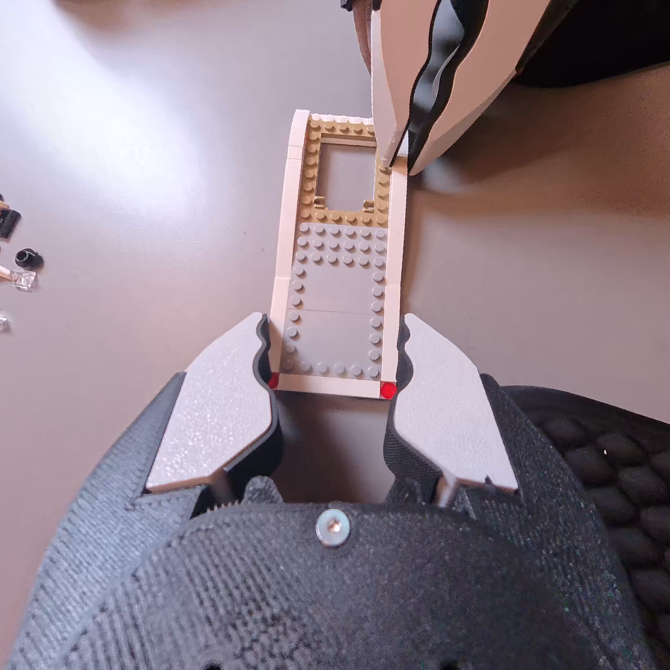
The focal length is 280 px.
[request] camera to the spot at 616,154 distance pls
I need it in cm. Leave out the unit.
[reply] 16.6
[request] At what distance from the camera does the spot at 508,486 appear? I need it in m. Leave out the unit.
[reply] 0.060
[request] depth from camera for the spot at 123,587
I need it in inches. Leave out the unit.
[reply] 1.7
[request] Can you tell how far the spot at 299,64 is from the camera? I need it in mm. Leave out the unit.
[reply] 178
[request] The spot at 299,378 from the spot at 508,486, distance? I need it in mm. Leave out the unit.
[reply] 92
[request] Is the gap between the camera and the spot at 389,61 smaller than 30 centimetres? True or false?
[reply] true
